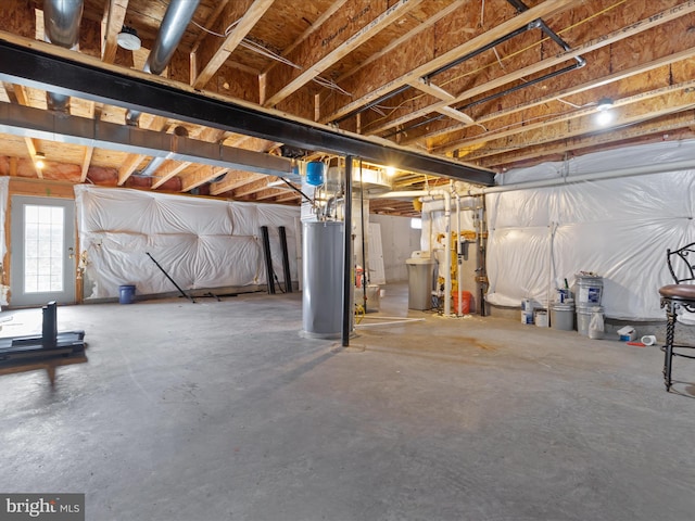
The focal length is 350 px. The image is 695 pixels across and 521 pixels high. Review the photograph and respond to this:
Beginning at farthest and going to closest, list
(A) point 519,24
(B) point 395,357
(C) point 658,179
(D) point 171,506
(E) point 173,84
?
(C) point 658,179 → (B) point 395,357 → (E) point 173,84 → (A) point 519,24 → (D) point 171,506

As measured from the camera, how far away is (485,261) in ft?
18.8

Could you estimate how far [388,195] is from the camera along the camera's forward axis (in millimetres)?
6211

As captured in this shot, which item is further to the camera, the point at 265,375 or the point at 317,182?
the point at 317,182

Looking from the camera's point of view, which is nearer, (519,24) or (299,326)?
(519,24)

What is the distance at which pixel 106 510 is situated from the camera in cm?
137

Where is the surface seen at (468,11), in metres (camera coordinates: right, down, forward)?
(0.78, -1.60, 2.22)

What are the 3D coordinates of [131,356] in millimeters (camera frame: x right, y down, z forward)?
(-2131, 950, 3416)

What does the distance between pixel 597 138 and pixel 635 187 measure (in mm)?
764

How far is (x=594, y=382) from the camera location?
2748mm

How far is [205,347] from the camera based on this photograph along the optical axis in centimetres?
374

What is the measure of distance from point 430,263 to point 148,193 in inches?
238

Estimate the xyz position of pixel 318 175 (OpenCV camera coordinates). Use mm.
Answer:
(-369, -1094, 4434)

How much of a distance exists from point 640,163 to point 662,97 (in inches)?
42.2

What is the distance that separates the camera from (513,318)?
17.7 feet

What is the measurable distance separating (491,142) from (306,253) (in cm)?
291

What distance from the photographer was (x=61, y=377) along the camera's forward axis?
9.34 feet

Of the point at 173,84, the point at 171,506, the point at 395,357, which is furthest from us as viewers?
the point at 395,357

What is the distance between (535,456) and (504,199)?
4530 millimetres

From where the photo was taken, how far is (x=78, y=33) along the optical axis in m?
2.11

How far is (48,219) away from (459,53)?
7.62 meters

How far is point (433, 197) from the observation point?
6.15 metres

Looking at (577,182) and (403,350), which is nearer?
(403,350)
